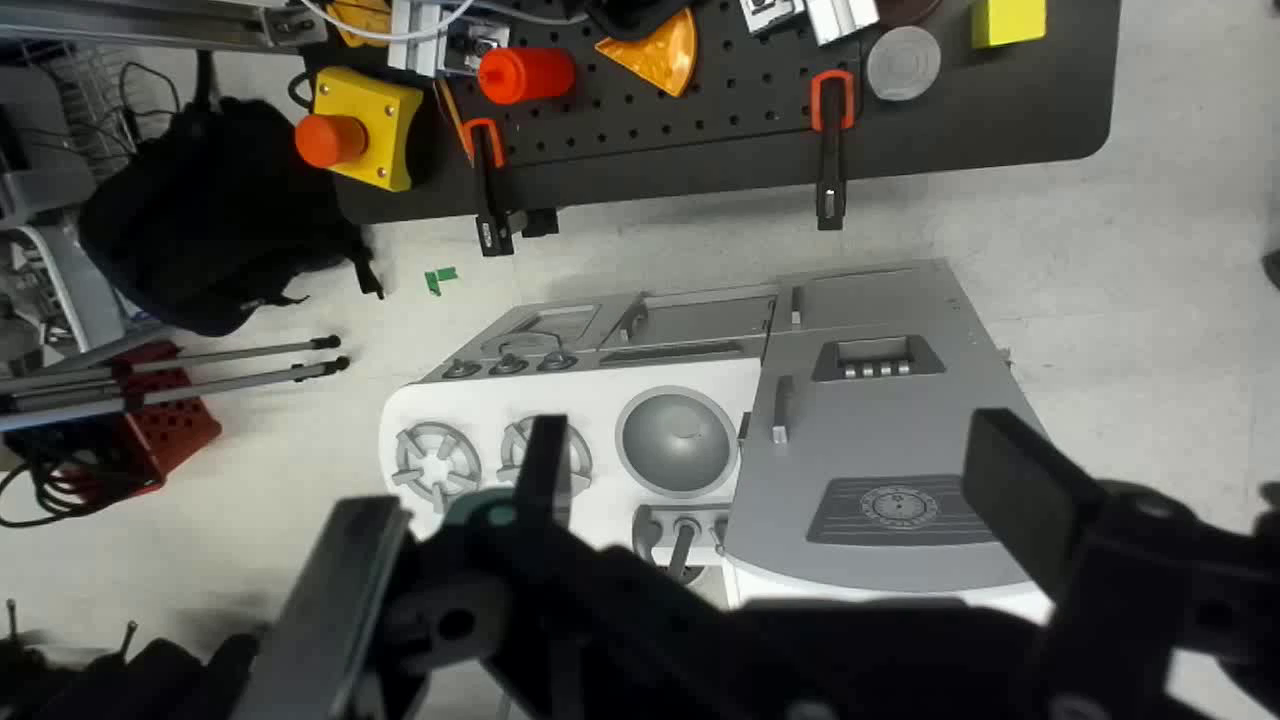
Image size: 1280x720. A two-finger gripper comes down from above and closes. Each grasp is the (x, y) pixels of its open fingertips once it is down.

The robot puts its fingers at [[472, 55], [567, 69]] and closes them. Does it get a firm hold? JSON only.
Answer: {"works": true}

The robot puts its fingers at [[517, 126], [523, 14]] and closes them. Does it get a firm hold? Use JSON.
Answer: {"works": true}

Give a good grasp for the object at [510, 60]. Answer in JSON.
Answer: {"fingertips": [[520, 112], [527, 31]]}

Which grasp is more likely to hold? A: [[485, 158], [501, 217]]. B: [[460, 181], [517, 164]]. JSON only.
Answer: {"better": "B", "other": "too_narrow"}

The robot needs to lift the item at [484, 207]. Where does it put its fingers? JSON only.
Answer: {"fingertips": [[467, 205], [519, 185]]}

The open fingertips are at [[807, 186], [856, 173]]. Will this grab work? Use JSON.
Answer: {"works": true}

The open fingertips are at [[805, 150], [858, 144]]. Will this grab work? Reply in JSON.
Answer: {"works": true}

